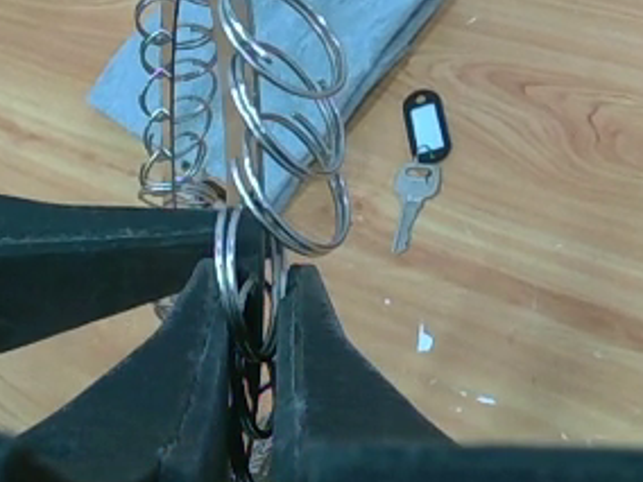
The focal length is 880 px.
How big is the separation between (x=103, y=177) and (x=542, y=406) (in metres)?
0.300

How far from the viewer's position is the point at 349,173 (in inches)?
19.26

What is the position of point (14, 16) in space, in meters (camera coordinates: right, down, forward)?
(-0.231, -0.169, 0.645)

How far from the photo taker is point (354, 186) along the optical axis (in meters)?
0.484

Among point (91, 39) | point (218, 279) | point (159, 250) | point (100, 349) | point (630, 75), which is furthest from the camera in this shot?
point (91, 39)

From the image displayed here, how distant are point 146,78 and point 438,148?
18.9 centimetres

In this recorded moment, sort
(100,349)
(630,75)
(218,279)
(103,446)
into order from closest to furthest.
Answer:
1. (103,446)
2. (218,279)
3. (630,75)
4. (100,349)

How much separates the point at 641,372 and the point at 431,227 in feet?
0.405

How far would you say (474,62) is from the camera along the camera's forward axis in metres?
0.491

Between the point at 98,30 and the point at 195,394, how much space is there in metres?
0.561

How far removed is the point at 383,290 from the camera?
1.487 ft

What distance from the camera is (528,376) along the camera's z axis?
411 mm

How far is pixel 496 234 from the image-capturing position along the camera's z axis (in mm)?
444

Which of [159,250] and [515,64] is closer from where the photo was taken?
[159,250]

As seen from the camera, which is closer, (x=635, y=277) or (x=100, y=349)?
(x=635, y=277)

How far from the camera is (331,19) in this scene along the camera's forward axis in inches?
19.60

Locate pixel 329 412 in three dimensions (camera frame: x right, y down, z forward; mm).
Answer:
(1, 16, 86)

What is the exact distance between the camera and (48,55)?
613 millimetres

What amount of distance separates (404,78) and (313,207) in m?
0.094

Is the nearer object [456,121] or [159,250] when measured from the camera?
[159,250]

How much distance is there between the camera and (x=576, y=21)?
47.8cm

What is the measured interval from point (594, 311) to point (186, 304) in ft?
1.066

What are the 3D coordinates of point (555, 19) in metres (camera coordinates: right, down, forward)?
(0.130, -0.124, 0.484)
